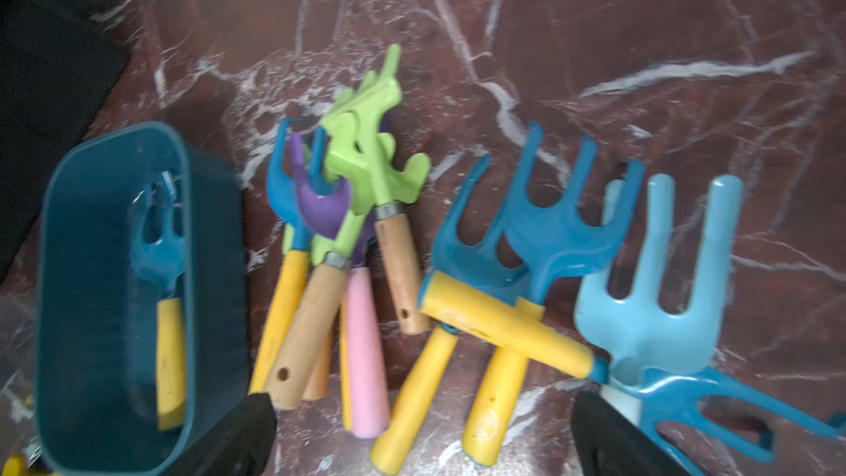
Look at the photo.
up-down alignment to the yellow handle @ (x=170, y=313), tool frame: down 10 cm
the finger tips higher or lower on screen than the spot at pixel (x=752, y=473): higher
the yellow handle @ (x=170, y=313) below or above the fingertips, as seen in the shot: above
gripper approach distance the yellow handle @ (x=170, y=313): 15 cm
